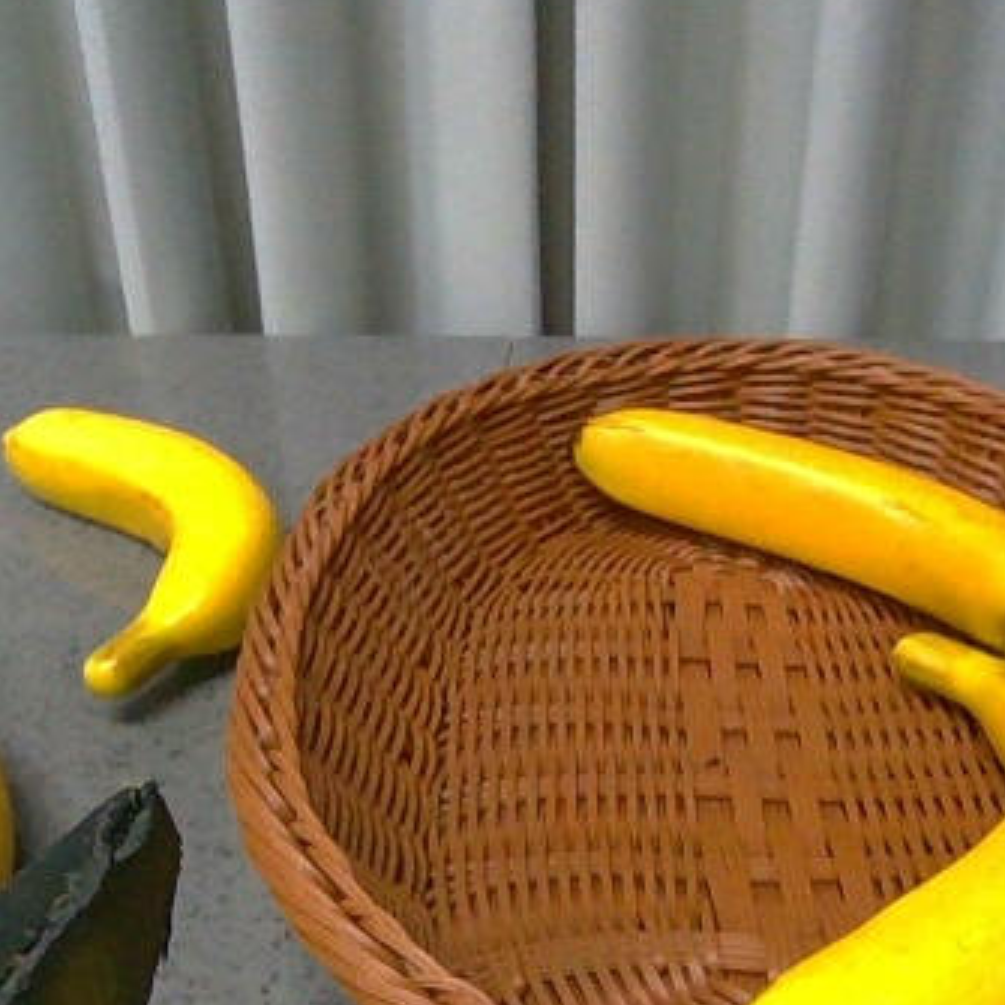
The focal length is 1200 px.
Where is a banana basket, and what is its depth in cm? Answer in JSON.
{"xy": [580, 760], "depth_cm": 32.8}
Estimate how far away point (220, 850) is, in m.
0.315
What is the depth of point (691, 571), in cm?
41.1
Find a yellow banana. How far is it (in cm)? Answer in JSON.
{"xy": [868, 520], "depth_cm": 37.5}
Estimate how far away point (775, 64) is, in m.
0.596
